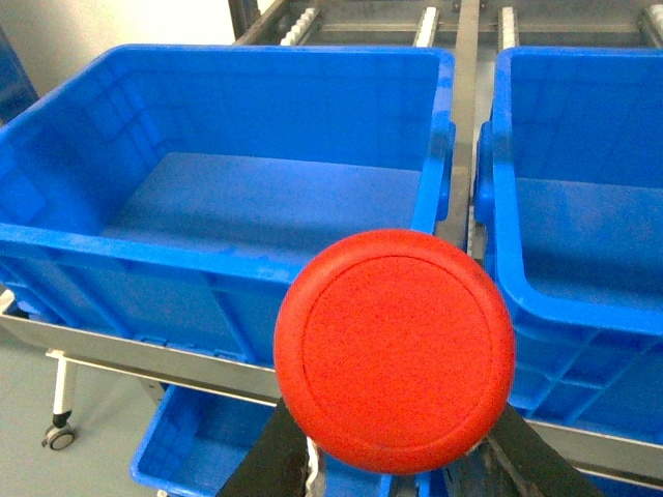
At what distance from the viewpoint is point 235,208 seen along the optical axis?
1.757 feet

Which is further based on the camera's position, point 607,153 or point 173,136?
point 173,136

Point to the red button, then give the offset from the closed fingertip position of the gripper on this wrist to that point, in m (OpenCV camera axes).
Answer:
[394, 351], offset (-0.001, -0.010, -0.040)

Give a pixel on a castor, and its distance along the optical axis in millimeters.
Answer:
(58,438), 1064 millimeters

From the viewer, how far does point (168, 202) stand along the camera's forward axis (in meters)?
0.553

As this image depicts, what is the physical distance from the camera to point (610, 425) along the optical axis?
31.0 cm

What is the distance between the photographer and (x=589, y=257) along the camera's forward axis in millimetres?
446

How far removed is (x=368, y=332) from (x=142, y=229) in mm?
533

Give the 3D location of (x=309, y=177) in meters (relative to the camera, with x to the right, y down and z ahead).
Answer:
(-0.042, -0.110, 0.554)

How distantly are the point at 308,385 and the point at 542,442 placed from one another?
4.0 centimetres

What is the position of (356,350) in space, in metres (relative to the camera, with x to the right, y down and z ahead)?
(0.002, 0.013, 0.060)

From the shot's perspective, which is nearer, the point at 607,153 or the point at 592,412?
the point at 592,412

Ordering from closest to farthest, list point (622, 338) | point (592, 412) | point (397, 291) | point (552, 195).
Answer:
point (397, 291) → point (622, 338) → point (592, 412) → point (552, 195)

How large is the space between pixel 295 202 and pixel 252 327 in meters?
0.239

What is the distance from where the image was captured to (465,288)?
62mm

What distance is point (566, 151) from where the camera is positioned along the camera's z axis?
1.577 ft

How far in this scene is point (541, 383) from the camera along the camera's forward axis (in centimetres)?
28.1

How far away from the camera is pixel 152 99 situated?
0.552 meters

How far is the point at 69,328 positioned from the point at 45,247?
14.8cm
